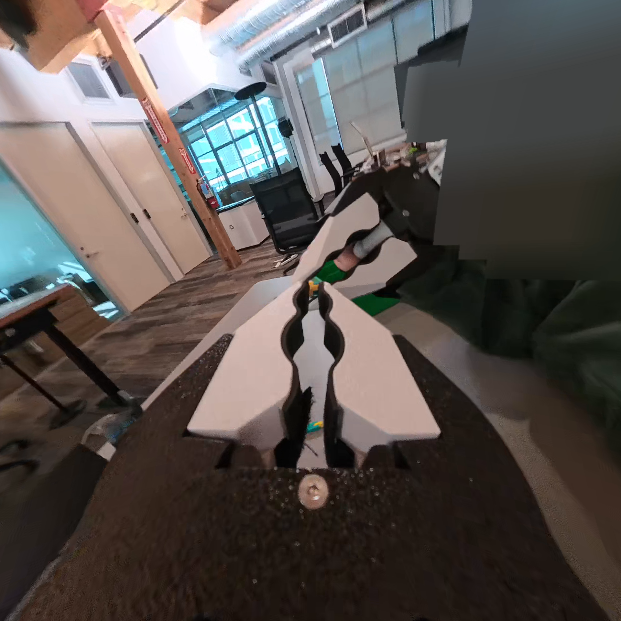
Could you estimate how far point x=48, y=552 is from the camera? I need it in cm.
The depth of point x=48, y=552 is 37 centimetres.
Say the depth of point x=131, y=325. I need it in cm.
Measured from the camera, point x=131, y=325 is 333 centimetres away.
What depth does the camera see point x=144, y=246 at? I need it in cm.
The depth of point x=144, y=246 is 414 centimetres.
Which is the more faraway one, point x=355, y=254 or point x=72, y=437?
Of point x=355, y=254 and point x=72, y=437, the one with the larger depth is point x=72, y=437.
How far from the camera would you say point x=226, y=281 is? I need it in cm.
The camera is separated from point x=226, y=281 by 358 centimetres.
